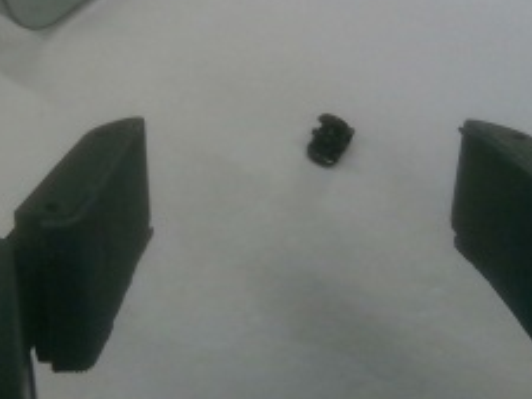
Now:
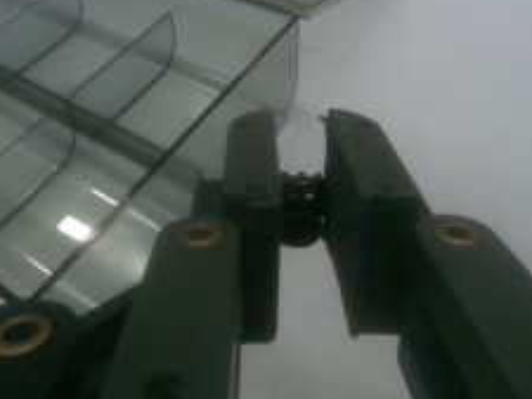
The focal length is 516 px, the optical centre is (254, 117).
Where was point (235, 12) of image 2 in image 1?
out of view
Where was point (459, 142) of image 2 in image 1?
out of view
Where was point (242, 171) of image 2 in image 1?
on the gripper
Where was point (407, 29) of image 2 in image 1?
out of view
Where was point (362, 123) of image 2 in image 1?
on the gripper
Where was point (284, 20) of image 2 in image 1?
out of view
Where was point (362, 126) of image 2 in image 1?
on the gripper
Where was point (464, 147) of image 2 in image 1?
out of view
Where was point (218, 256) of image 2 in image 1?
on the gripper
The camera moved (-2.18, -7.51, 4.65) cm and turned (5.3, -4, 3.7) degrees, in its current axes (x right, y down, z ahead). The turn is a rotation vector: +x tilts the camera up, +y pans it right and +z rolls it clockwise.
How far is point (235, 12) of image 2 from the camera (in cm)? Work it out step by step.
Match in image 1: out of view, so can't triangulate
Depth by eye: about 19.9 cm
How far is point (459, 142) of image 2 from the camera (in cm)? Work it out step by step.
Match in image 1: out of view, so can't triangulate
Depth by eye: about 19.3 cm
